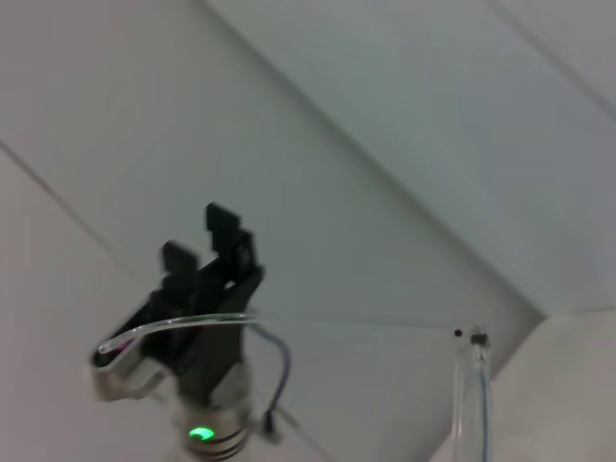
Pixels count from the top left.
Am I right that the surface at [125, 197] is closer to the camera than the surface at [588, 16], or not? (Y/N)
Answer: N
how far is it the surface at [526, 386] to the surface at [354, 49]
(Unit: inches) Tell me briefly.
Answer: The straight-line distance between the surface at [526, 386] and the surface at [354, 49] is 18 inches.
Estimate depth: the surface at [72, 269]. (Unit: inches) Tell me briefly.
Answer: The surface at [72, 269] is at a depth of 31 inches.
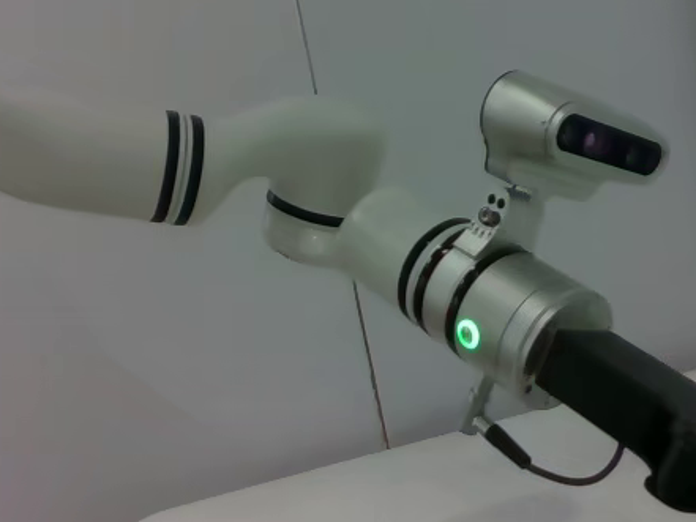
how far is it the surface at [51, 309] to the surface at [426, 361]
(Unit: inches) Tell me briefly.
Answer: The straight-line distance between the surface at [51, 309] and the surface at [426, 361] is 13 inches.
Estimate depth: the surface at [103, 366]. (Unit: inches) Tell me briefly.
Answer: The surface at [103, 366] is at a depth of 33 inches.
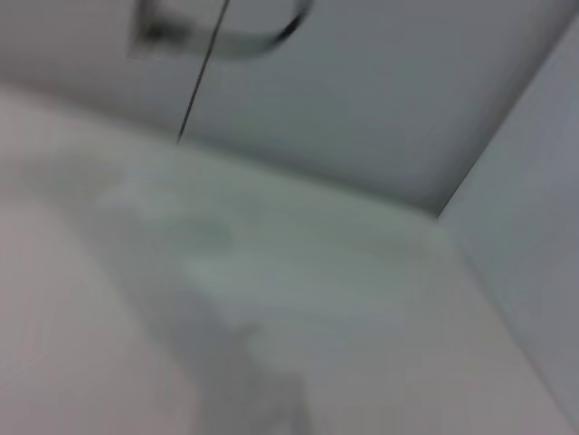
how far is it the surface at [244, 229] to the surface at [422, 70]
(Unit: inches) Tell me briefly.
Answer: The straight-line distance between the surface at [244, 229] and the surface at [422, 70] is 11 inches.
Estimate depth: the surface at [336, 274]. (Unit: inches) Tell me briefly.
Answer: The surface at [336, 274] is at a depth of 23 inches.
